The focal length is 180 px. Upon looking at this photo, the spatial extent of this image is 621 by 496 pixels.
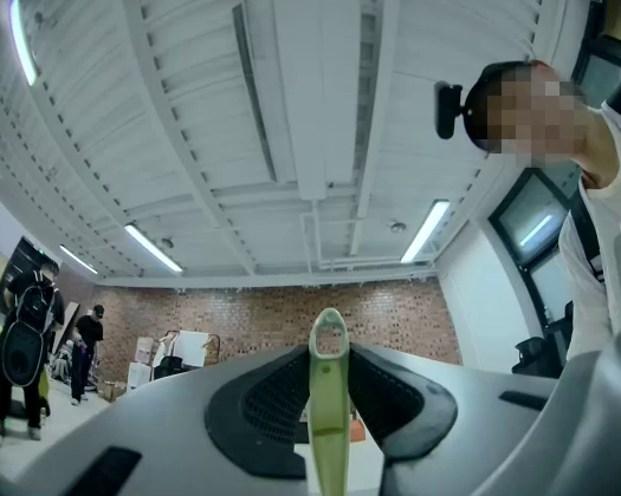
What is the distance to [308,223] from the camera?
2409 mm

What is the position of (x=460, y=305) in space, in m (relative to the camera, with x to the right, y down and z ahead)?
(2.377, 0.901, 2.212)

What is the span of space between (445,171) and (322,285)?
2500 mm

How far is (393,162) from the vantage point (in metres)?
1.713

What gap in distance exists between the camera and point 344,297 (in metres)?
2.893

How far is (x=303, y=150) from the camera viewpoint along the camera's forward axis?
1.332 metres

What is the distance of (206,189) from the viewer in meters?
1.919

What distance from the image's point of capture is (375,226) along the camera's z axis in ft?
8.163

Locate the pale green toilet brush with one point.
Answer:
(329,361)

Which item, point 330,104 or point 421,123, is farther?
point 421,123

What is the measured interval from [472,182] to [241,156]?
282.2 centimetres

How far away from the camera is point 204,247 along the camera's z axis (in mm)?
2873

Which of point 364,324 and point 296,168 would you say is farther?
point 364,324

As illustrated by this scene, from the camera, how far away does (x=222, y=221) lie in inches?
90.34

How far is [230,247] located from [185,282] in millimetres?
1722

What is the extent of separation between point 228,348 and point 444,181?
154.49 inches

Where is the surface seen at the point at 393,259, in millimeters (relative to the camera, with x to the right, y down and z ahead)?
(1349, 178, 2732)
